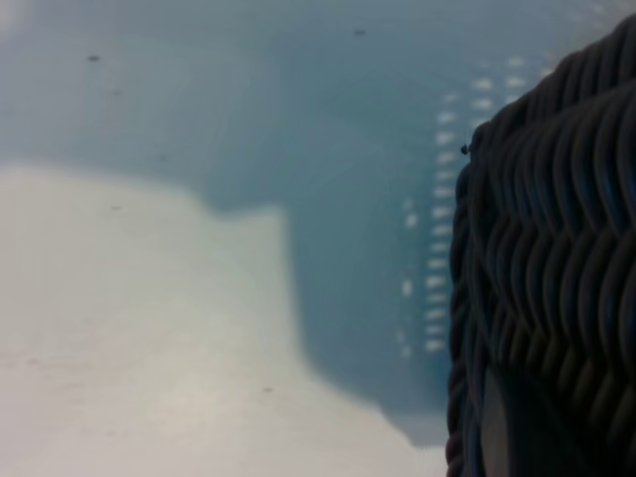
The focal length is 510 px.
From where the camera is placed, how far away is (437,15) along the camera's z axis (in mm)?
147

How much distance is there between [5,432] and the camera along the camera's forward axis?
13.3 cm

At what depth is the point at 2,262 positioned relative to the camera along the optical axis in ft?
0.416

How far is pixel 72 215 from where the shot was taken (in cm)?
13.0

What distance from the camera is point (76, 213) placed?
0.130 m
